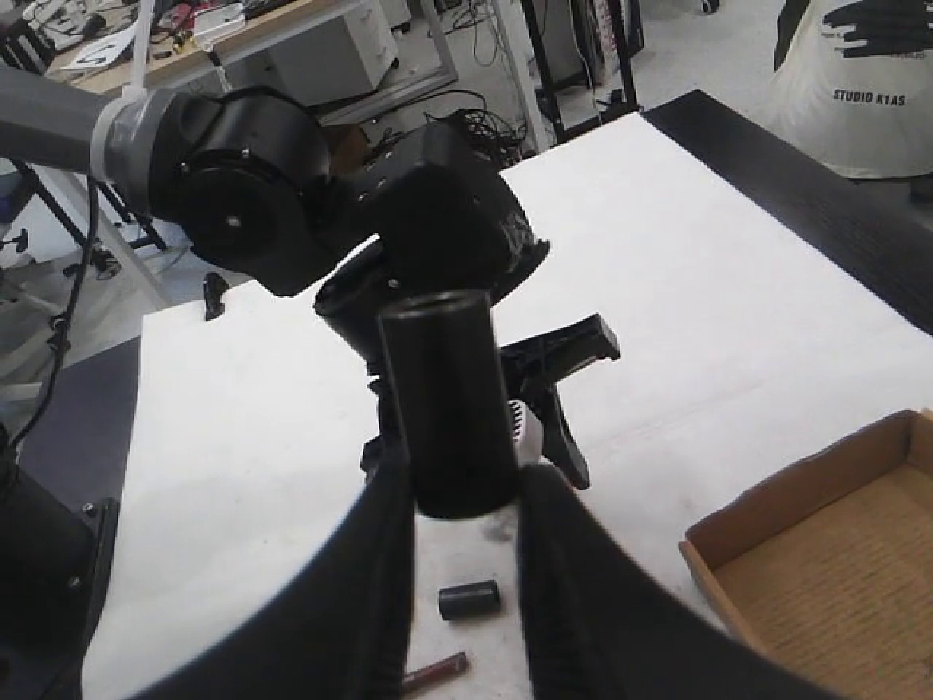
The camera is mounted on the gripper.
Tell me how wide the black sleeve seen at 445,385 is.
17 millimeters.
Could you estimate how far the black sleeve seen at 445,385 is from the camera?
109 millimeters.
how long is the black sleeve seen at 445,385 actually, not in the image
35 millimeters.
